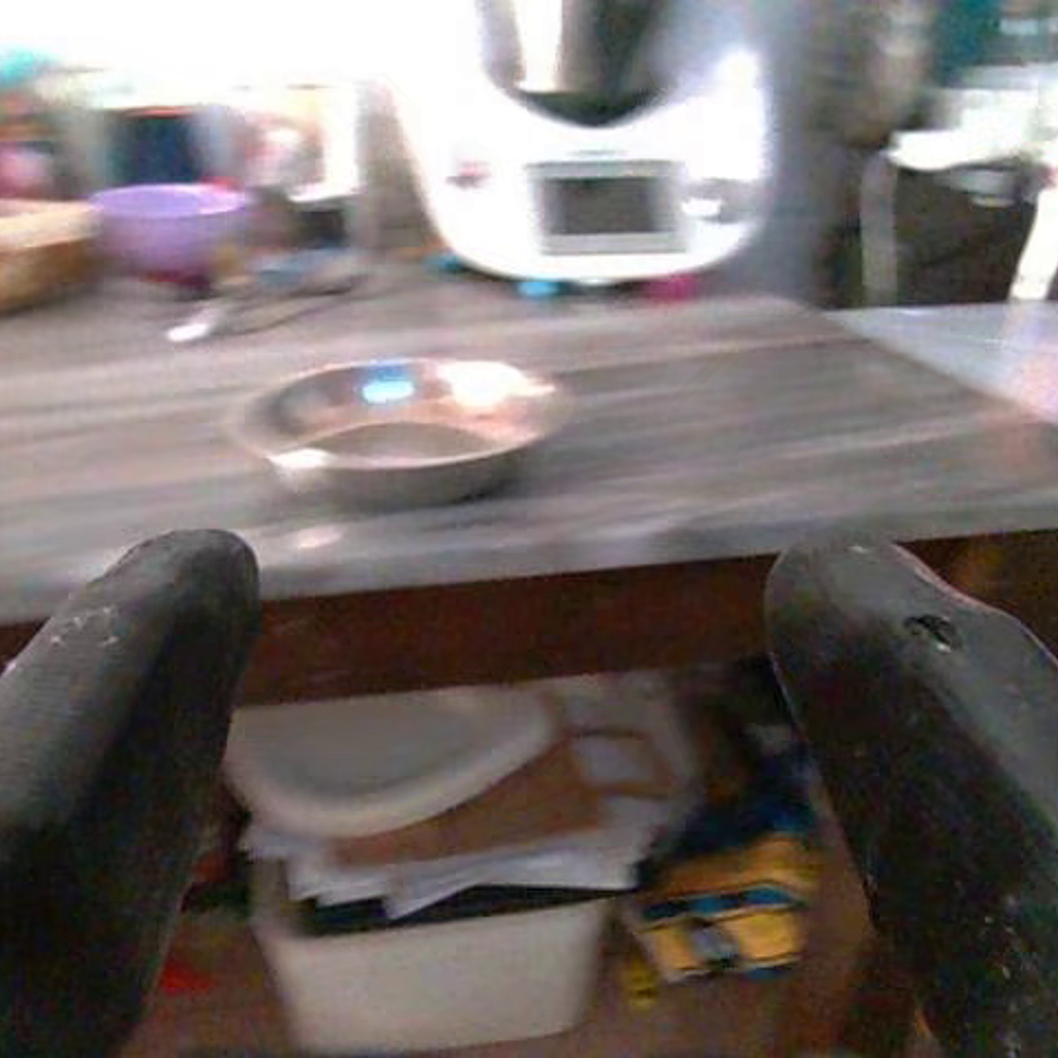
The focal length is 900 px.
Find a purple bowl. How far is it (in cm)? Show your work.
Pixel: (168, 223)
Edges: (102, 231), (243, 231)
Span in the image = 243 - 102 = 141 px
True span ≈ 11.7 cm
Distance from the camera = focal length × true span / span in the image = 900 × 11.7 / 141 = 74.7 cm
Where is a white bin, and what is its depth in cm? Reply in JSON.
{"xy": [433, 970], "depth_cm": 84.4}
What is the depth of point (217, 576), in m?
0.090
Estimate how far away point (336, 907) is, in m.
0.795
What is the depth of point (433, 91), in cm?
73.2
